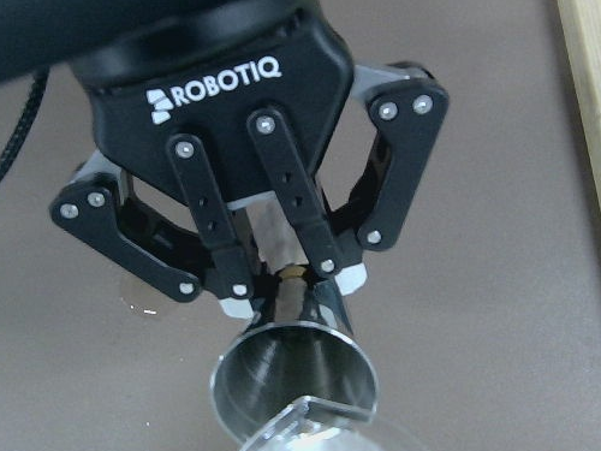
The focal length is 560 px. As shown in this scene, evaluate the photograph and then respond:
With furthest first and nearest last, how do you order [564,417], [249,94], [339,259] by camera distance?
[564,417]
[339,259]
[249,94]

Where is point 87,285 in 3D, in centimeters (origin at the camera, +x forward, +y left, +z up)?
(32.8, 12.8, -3.6)

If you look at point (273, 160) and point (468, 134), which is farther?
point (468, 134)

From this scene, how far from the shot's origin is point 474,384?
1.045 ft

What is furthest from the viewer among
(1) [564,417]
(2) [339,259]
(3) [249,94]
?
(1) [564,417]

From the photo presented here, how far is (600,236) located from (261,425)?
0.819 feet

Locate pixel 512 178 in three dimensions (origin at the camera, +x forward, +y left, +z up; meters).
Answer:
(0.322, -0.121, 0.027)

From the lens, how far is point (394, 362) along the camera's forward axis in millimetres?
320

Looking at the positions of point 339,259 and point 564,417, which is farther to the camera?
point 564,417

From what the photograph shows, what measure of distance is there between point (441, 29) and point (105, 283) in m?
0.249

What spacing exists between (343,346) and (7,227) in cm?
25.3

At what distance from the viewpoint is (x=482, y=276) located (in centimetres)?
32.1

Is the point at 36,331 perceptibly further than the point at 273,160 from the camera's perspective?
Yes

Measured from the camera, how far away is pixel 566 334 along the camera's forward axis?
1.043 ft

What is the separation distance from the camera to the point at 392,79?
148mm

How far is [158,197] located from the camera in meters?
0.328

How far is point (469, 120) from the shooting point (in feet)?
1.063

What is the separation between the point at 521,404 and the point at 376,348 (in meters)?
0.085

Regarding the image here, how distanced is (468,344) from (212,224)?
0.210 metres

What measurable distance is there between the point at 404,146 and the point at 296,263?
0.059 metres

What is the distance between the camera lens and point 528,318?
0.319 meters

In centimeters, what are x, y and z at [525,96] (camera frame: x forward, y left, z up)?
(32.4, -12.9, 7.4)

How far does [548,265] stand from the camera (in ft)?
1.049
